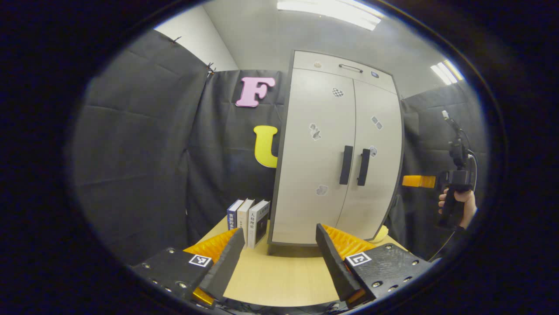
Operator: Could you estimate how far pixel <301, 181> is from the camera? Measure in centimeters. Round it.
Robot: ~42 cm
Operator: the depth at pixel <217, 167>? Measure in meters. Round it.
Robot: ~0.92 m
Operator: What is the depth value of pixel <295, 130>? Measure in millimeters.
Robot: ~413 mm
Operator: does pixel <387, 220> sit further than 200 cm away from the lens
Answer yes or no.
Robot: no
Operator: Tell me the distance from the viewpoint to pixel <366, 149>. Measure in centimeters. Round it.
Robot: ~40 cm
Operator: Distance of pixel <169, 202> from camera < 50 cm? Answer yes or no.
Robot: no
